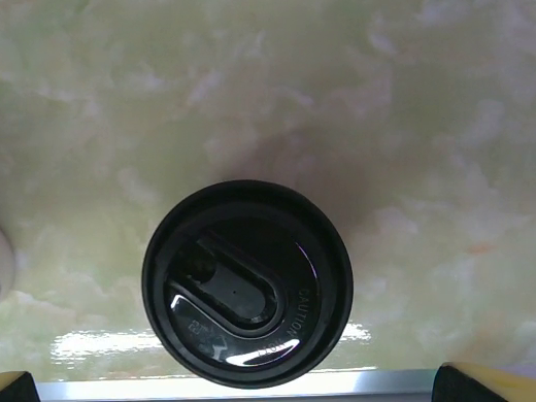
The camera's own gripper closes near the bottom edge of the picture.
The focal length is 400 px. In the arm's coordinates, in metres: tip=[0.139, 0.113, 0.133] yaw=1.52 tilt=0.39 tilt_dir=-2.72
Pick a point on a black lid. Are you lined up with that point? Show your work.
Black lid: pixel (248, 275)
Going straight down, the gripper lands at: (263, 309)
Error right in the image: about -0.006 m
Error up in the image: about 0.013 m
Image right, in the arm's axes = (cos(yaw), sin(yaw)) = (cos(1.52), sin(1.52)) = (0.051, 0.999)
Image up, in the arm's axes = (-sin(yaw), cos(yaw)) = (-0.999, 0.051)
Move = error right * image right + error up * image up = -0.006 * (0.051, 0.999) + 0.013 * (-0.999, 0.051) = (-0.013, -0.005) m
Goal = tip + move = (0.139, 0.113) + (-0.013, -0.005) = (0.126, 0.108) m
Length of the move = sqrt((-0.013)^2 + (-0.005)^2) = 0.014 m
Lined up (within 0.02 m)? 0.014 < 0.02, so yes
